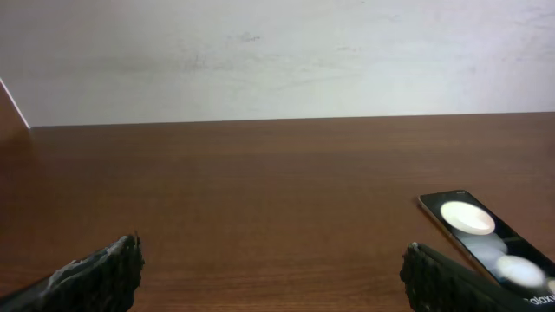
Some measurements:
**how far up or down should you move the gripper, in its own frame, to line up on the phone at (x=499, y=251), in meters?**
The gripper's vertical error to the phone at (x=499, y=251), expressed in its own frame, is 0.145 m down.

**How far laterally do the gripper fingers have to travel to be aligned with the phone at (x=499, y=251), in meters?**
The left/right displacement of the phone at (x=499, y=251) relative to the tool tip is 0.231 m right.

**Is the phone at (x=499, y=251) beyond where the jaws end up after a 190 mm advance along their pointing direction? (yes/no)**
No

